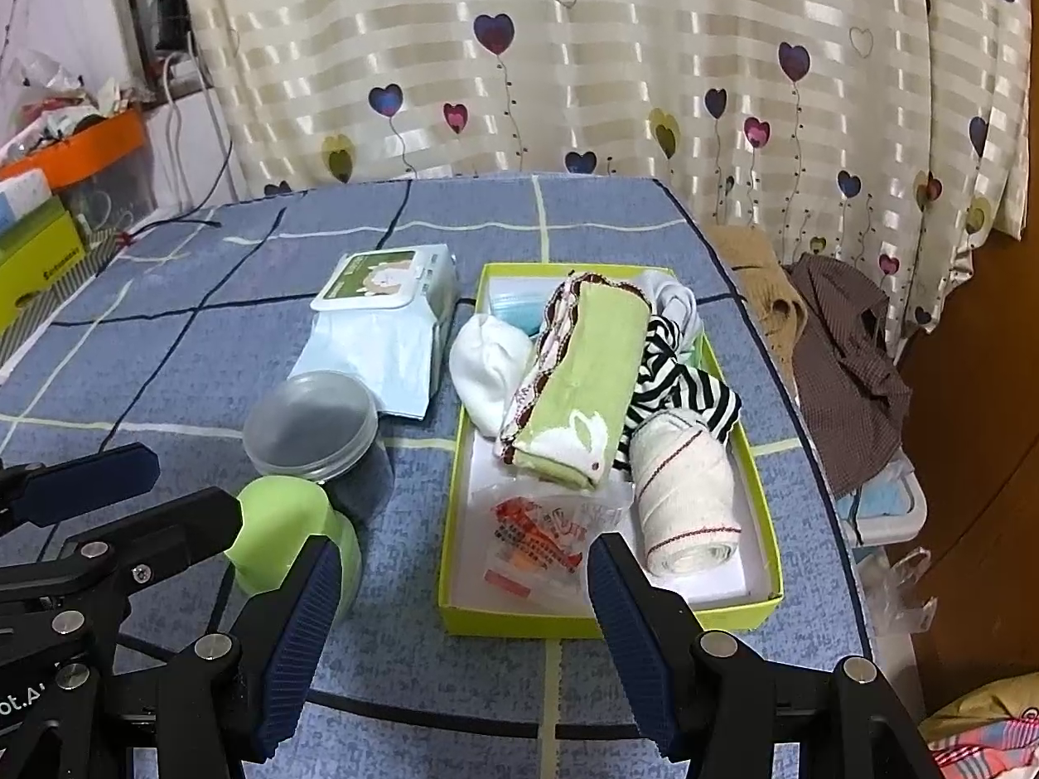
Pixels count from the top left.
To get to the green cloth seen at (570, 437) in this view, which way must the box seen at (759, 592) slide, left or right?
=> Left.
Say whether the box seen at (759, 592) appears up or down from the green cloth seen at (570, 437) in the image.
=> Down.
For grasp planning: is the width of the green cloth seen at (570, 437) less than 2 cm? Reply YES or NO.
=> NO.
